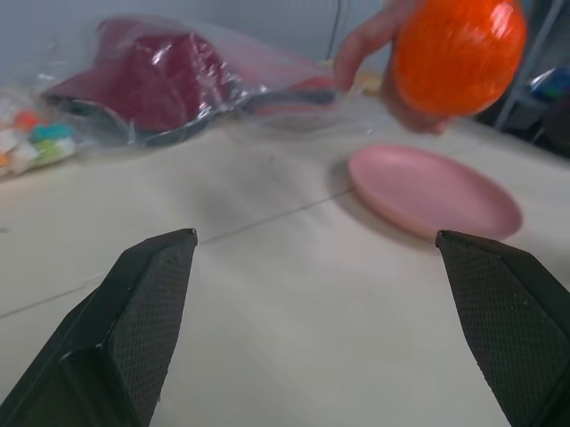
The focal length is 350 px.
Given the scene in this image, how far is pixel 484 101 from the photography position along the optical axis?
7.30 inches

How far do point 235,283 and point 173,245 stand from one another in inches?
6.58

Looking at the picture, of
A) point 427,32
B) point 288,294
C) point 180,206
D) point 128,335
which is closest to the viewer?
point 128,335

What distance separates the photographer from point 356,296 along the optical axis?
25.4cm

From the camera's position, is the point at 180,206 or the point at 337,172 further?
the point at 337,172

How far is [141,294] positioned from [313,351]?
6.46 inches

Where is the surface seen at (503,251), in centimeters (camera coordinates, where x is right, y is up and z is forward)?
(4.8, -0.8, 7.7)

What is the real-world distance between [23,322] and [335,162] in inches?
13.48

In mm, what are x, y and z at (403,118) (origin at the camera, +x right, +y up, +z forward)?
(75, 62, 223)

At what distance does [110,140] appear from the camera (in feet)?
1.127

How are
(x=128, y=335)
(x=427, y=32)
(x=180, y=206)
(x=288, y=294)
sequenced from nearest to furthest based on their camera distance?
1. (x=128, y=335)
2. (x=427, y=32)
3. (x=288, y=294)
4. (x=180, y=206)

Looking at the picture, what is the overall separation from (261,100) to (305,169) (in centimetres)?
12.7

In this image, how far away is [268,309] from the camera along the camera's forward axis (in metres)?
0.230

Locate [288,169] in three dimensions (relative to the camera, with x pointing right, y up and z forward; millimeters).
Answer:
(3, 52, 399)

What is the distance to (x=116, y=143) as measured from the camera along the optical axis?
34.5cm

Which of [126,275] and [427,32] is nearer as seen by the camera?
[126,275]

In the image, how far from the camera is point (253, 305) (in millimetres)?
231

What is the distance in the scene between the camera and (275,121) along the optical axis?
457 mm

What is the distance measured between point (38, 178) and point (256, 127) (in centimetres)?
24.7

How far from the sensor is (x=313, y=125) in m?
0.480

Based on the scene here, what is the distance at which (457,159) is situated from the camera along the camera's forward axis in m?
0.519

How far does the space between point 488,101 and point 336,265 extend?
0.154 m
